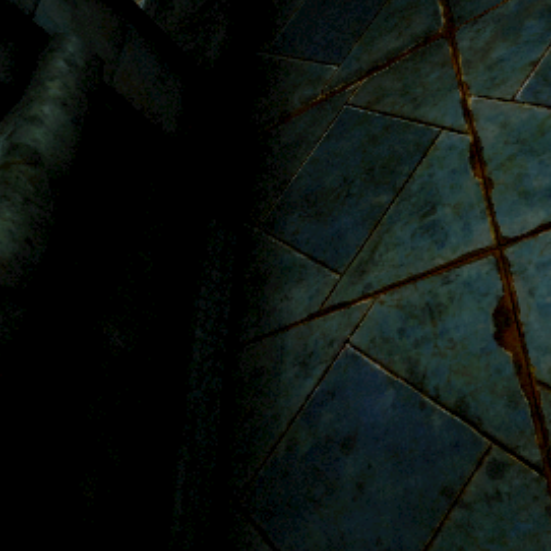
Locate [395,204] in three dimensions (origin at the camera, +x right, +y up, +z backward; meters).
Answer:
(0.37, 0.22, -1.95)

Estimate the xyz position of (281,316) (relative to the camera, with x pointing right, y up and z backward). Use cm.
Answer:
(3, -12, -203)

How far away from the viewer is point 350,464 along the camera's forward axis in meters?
1.62

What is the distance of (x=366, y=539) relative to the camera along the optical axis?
1495mm

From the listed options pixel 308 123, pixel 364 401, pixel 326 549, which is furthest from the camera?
pixel 308 123

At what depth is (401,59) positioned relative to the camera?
7.50ft

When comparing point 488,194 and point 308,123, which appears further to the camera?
point 308,123

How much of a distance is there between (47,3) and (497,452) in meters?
1.92

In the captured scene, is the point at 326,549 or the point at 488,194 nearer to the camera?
the point at 326,549

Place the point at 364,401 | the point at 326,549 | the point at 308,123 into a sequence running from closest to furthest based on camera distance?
the point at 326,549, the point at 364,401, the point at 308,123

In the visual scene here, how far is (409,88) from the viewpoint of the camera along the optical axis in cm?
218

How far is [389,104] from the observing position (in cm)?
221

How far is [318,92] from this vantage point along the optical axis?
2477 millimetres

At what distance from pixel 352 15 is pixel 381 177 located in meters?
0.93

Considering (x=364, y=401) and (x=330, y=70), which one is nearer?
(x=364, y=401)

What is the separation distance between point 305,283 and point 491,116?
75 centimetres

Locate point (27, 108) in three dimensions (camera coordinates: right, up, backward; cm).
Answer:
(-65, 44, -174)

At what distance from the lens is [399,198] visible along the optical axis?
1.96 metres

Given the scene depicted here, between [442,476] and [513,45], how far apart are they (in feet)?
4.36

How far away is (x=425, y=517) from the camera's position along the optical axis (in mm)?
1430

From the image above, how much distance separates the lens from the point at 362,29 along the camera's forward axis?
2.49 meters

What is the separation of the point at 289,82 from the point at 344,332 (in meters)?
1.26

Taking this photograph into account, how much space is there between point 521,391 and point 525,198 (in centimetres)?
53
